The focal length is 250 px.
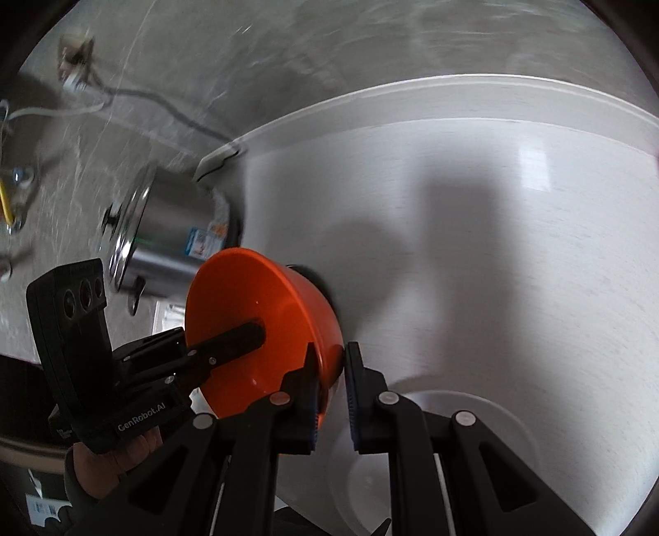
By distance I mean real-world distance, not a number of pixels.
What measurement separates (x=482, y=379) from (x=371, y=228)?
19.4cm

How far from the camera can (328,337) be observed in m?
0.110

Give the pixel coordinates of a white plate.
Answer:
(496,427)

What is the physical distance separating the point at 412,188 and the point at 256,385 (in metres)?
0.243

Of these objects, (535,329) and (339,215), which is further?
(339,215)

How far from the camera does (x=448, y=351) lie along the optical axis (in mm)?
205

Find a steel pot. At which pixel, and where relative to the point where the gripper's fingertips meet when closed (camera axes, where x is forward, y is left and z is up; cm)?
(173, 239), offset (18.6, 23.1, 10.2)

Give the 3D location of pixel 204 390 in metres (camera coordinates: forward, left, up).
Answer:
(0.138, 0.081, -0.068)

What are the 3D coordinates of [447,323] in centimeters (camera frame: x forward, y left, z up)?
(21.0, -10.7, -3.5)

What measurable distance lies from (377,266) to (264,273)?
0.143 metres

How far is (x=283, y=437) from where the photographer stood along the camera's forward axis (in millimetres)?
64

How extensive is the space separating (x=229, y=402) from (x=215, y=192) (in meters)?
0.367

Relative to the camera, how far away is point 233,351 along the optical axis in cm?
14.5

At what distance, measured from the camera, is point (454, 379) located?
0.196m

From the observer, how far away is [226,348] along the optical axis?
0.141 meters

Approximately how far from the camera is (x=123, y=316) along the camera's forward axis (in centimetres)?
43.7

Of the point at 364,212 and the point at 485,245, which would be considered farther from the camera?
the point at 364,212

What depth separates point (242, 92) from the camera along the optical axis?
28.3cm

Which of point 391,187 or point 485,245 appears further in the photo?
point 391,187
